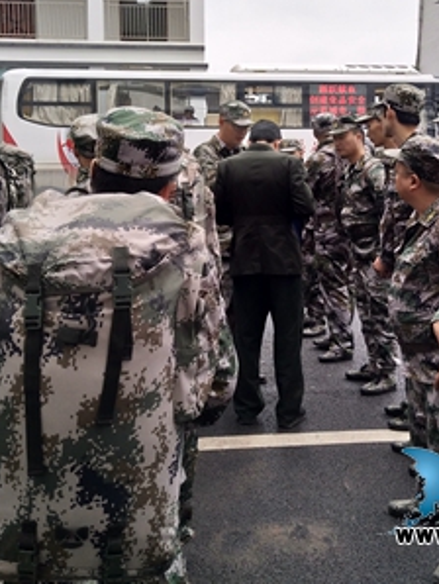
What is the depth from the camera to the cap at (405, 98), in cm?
385.0
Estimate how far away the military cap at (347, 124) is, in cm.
460.0
